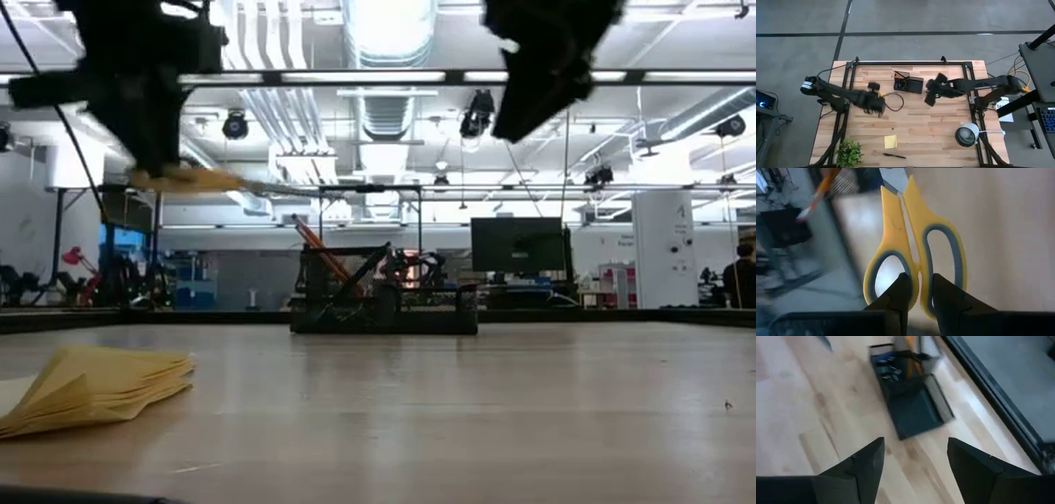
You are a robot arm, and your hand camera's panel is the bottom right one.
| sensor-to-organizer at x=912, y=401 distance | 333mm |
